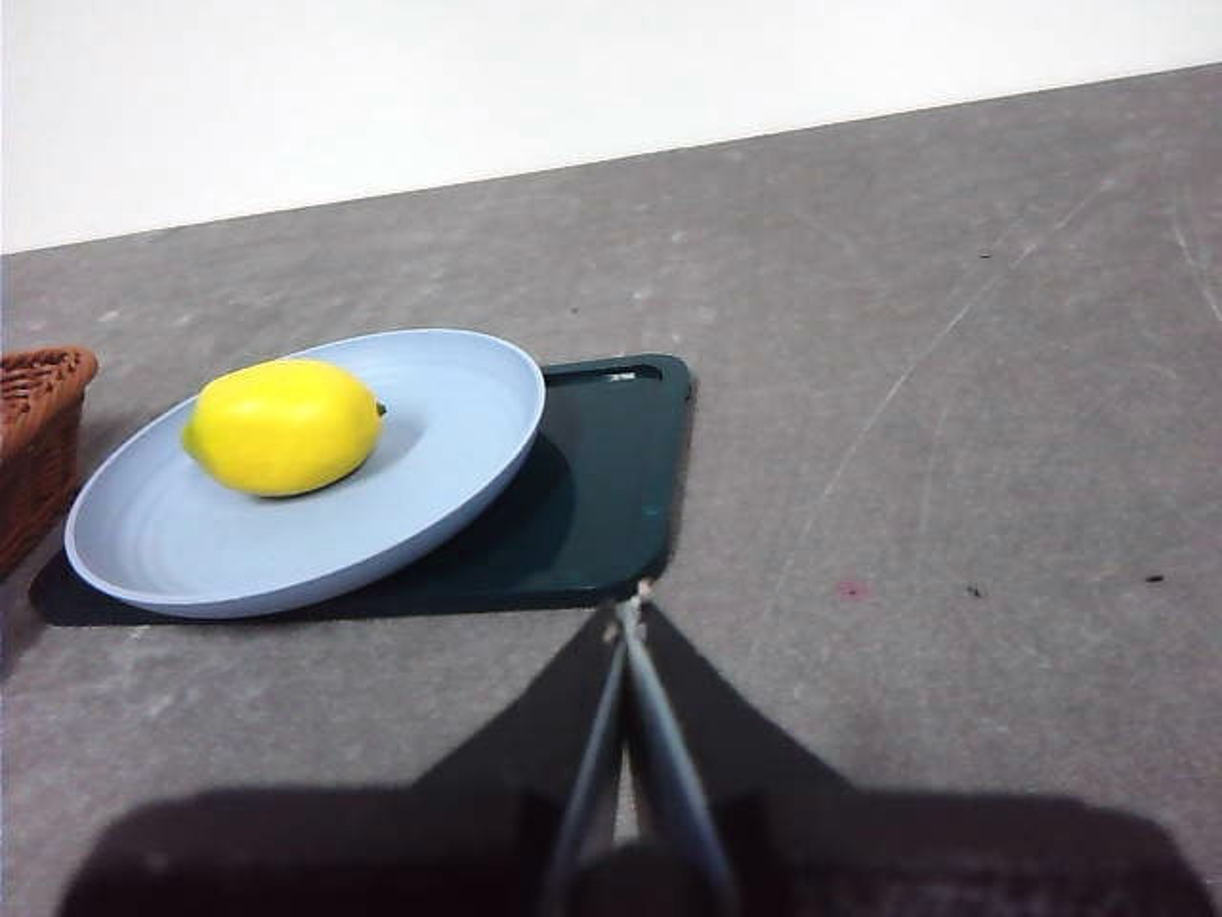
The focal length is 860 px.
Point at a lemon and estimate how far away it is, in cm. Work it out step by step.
Location: (277, 428)
Opposite edges: (282, 360), (282, 495)
Span in pixels = 495 − 360 = 135 px
Real span ≈ 5.7 cm
Depth = focal length × real span / span in pixels = 860 × 5.7 / 135 = 36.3 cm
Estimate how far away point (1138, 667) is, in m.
0.242
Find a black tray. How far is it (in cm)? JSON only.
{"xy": [569, 535], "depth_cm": 32.8}
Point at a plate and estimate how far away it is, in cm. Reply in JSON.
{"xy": [159, 535], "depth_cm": 36.2}
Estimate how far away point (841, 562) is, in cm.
29.8
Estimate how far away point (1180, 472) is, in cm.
30.2
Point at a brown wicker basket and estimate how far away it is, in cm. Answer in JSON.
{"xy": [44, 383], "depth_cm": 39.0}
